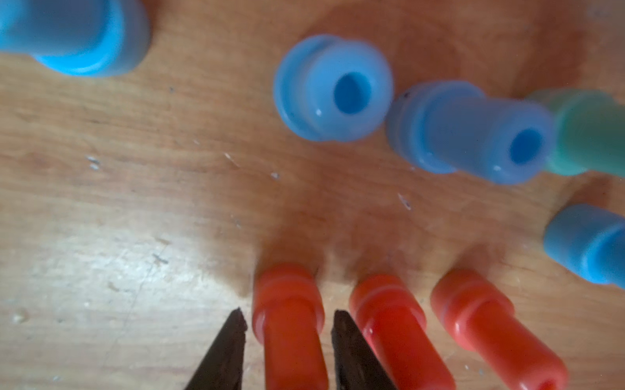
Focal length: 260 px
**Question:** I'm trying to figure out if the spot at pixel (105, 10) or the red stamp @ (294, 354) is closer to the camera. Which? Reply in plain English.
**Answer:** From the camera's viewpoint, the closer of the spot at pixel (105, 10) and the red stamp @ (294, 354) is the spot at pixel (105, 10).

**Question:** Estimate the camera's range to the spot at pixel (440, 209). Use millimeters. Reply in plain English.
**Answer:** The spot at pixel (440, 209) has a depth from the camera of 110 millimeters.

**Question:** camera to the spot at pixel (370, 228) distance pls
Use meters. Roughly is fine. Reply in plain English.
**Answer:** The range from the camera to the spot at pixel (370, 228) is 0.11 meters.

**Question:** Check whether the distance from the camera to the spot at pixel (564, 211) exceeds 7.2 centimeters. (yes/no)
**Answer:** Yes.

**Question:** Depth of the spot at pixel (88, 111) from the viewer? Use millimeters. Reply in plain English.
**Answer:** From the viewpoint of this photo, the spot at pixel (88, 111) is 73 millimeters away.

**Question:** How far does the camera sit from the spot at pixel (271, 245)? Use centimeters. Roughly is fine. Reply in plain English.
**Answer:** The camera is separated from the spot at pixel (271, 245) by 10 centimeters.

